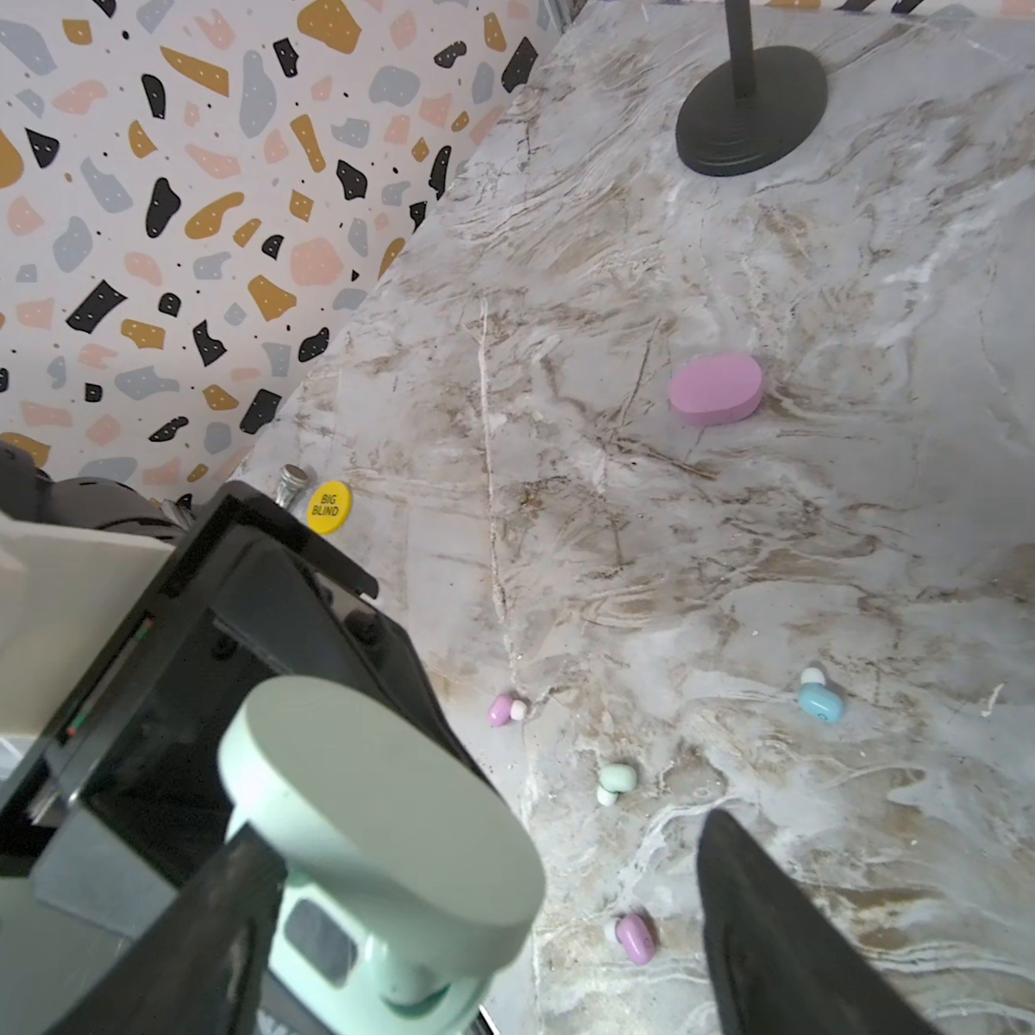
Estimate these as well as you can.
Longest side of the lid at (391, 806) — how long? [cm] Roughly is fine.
5 cm end to end.

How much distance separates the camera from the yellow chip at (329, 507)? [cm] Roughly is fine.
Maybe 55 cm.

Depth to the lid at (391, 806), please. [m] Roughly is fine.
I'd say 0.09 m.

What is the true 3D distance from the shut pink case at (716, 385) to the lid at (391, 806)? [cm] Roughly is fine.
About 36 cm, straight-line.

